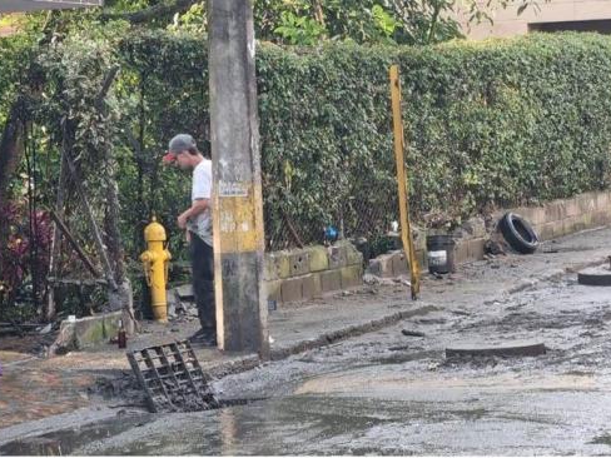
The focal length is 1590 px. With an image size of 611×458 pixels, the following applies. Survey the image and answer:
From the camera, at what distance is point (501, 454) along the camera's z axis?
810cm

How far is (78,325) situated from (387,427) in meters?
4.42

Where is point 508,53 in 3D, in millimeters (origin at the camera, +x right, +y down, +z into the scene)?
(2688, -2324, 20980)

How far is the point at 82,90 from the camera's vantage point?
1370 centimetres

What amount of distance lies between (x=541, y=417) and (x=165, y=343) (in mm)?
4467

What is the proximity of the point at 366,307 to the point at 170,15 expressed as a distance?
5273 mm

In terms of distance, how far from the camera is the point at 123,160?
14719 mm

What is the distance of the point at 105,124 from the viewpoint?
13.7 meters

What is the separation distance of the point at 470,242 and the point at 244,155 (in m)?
7.54

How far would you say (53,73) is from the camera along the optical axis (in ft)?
45.3

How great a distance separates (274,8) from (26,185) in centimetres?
581

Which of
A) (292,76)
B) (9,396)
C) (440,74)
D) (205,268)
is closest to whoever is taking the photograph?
(9,396)

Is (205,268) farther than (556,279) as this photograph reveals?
No

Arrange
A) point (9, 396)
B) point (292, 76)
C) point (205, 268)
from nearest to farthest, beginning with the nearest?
point (9, 396) < point (205, 268) < point (292, 76)

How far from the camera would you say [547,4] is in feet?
94.3

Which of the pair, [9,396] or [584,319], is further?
[584,319]

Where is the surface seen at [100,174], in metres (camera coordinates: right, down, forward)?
(-1.79, -0.48, 13.84)

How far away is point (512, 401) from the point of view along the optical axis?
9911 millimetres

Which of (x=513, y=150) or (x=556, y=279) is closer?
(x=556, y=279)

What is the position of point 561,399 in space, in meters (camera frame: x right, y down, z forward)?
(1.59, 1.06, 9.86)

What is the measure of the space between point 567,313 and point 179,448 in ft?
21.5

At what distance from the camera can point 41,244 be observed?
1434 centimetres

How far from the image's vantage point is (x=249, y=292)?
12496mm
